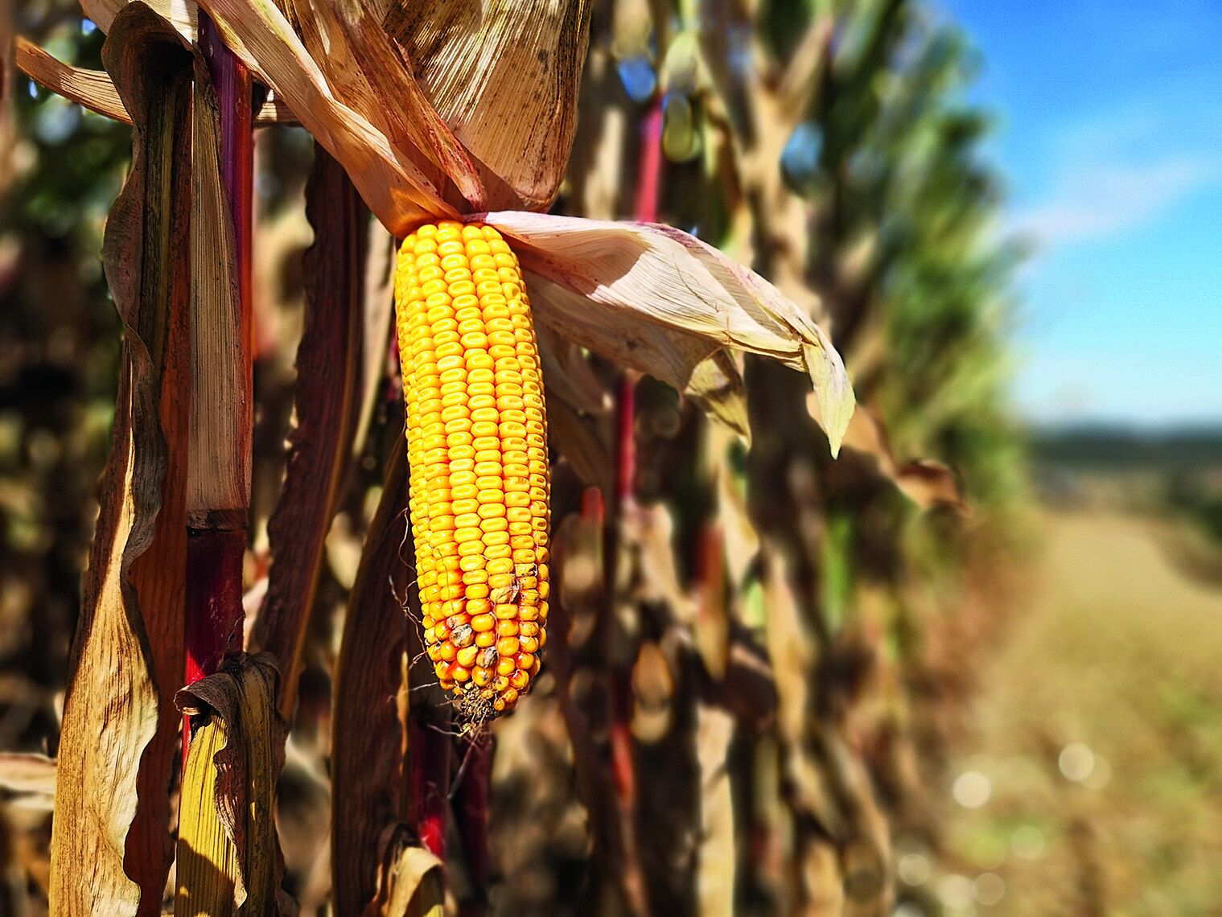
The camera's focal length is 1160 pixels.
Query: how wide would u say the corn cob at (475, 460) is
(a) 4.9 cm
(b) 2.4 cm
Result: a
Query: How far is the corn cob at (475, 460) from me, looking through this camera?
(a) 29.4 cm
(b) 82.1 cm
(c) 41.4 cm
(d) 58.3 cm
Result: c
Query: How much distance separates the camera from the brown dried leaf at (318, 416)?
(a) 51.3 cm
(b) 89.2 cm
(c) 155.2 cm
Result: a
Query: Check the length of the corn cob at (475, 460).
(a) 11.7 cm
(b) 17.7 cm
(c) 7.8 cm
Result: b
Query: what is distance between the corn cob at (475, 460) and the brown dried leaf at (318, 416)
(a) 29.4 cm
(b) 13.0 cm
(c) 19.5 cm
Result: b
